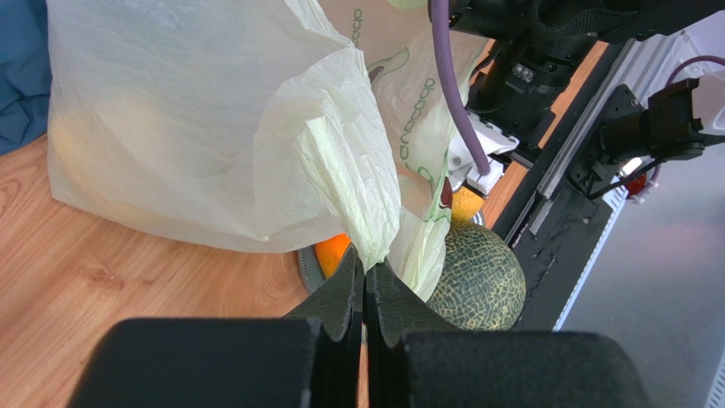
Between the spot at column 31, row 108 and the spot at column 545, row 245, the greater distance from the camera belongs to the spot at column 545, row 245.
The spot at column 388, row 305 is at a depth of 3 inches.
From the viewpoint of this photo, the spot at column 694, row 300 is 24 inches away.
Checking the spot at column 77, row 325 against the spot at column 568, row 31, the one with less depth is the spot at column 568, row 31.
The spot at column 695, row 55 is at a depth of 26 inches.
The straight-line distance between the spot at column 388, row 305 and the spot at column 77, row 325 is 13 inches.
